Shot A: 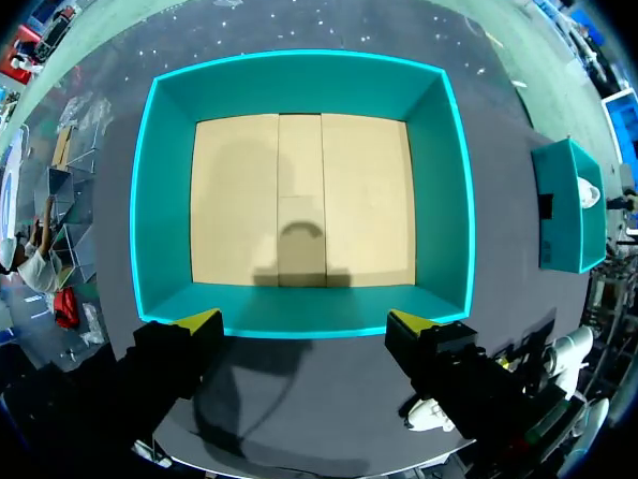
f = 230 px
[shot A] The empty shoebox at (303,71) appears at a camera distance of 21.6 cm.
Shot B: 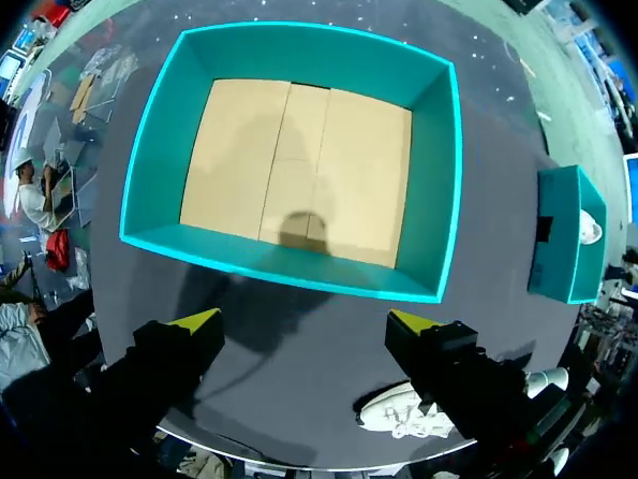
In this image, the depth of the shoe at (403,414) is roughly 31.3 cm.
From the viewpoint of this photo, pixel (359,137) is 32.1 cm away.
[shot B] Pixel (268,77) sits 29.8 cm from the camera.
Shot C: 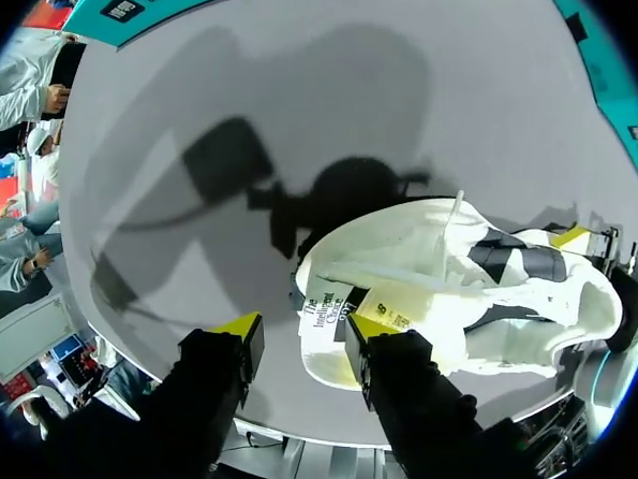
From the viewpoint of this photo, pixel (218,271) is 20.7 cm away.
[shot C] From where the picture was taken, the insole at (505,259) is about 15.0 cm away.
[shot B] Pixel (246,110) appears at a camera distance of 30.9 cm.
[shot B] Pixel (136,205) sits 20.8 cm from the camera.
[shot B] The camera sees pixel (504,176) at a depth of 34.1 cm.
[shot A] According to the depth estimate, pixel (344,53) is 18.9 cm from the camera.
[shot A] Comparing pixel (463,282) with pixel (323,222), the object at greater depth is pixel (323,222).
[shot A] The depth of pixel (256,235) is 32.1 cm.
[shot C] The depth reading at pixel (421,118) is 14.5 cm.
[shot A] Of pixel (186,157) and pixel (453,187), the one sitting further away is pixel (186,157).
